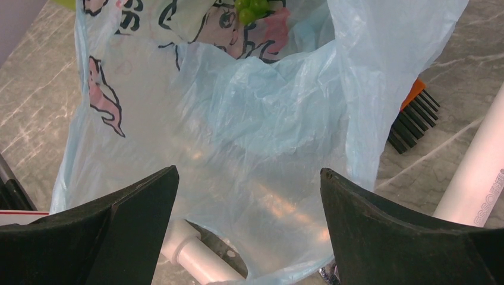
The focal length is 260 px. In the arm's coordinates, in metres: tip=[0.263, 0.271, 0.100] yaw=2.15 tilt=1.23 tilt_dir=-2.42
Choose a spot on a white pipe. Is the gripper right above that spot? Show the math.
White pipe: at (469, 198)
Going straight down, the gripper lands at: (273, 186)
Offset right in the image: about 0.123 m
Offset up in the image: about -0.013 m
Image right, in the arm's axes = (cos(yaw), sin(yaw)) = (cos(2.15), sin(2.15)) = (-0.547, 0.837)
Image up, in the arm's axes = (-sin(yaw), cos(yaw)) = (-0.837, -0.547)
Move = offset right * image right + offset up * image up = 0.123 * (-0.547, 0.837) + (-0.013) * (-0.837, -0.547) = (-0.056, 0.110) m
Goal = tip + move = (0.263, 0.271) + (-0.056, 0.110) = (0.207, 0.381) m
Length of the move = sqrt((-0.056)^2 + 0.110^2) = 0.123 m
Lined up (within 0.02 m)? 0.123 >= 0.02, so no
